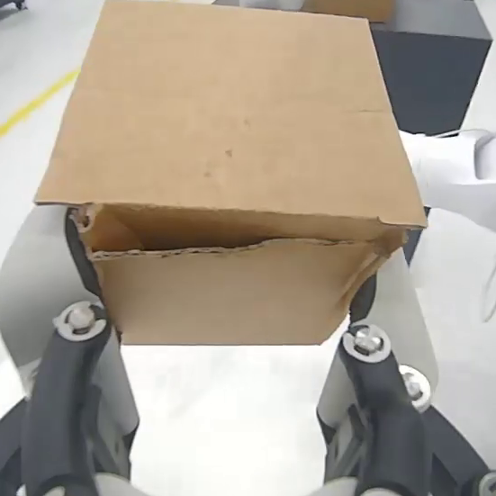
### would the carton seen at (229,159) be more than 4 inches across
no

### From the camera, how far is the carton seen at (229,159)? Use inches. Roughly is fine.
4

